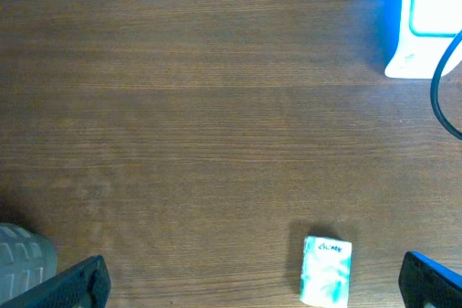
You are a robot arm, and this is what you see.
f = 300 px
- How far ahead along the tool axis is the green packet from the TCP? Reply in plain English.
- 19.6 centimeters or so.
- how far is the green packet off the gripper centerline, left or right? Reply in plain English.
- From here, 8.2 centimeters right.
